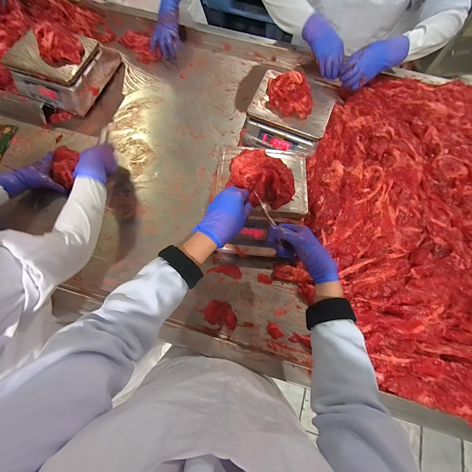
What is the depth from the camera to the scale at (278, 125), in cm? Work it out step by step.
Opposite edges: (248, 104), (326, 127)
Physical span across the line of sight ≈ 24.2 cm
Span in the image = √((326 − 248)² + (127 − 104)²) = 81 px
Focal length ≈ 240 px
Depth = focal length × physical span ÷ span in the image = 240 × 24.2 ÷ 81 = 71.7 cm
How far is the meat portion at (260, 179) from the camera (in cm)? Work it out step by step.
Opposite edges: (226, 184), (294, 184)
Physical span across the line of sight ≈ 14.7 cm
Span in the image = 294 − 226 = 68 px
Depth = focal length × physical span ÷ span in the image = 240 × 14.7 ÷ 68 = 51.9 cm
